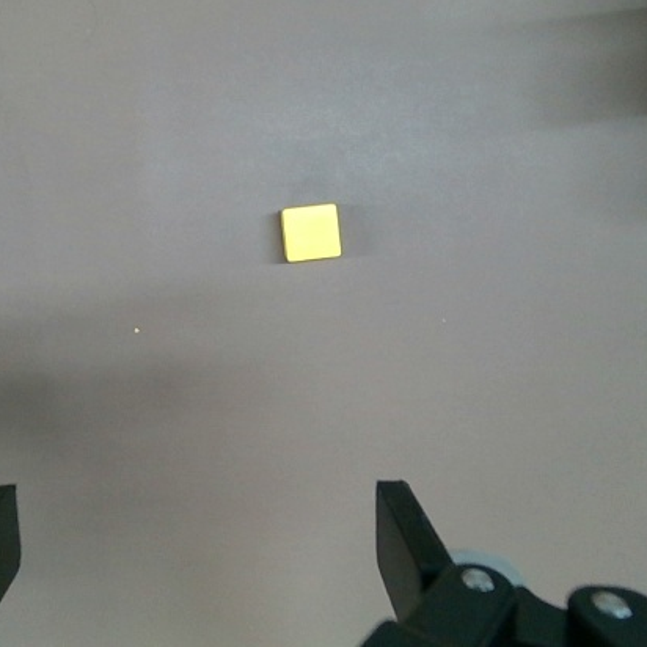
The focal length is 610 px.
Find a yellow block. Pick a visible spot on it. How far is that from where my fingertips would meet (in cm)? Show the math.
Where the fingertips would meet: pixel (197, 493), depth: about 16.4 cm
Yellow block: pixel (308, 226), depth: about 57.2 cm
Ahead = object depth - fingertip depth = 57.2 - 16.4 = 40.8 cm
Right of the fingertips: about 7.7 cm
Down from the fingertips: about -10.3 cm
Straight-line distance = sqrt(ahead^2 + right^2 + down^2) = sqrt(40.8^2 + 7.7^2 + (-10.3)^2) = 42.8 cm
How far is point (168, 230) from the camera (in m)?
0.610
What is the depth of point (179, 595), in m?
0.649
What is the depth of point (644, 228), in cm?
59.7
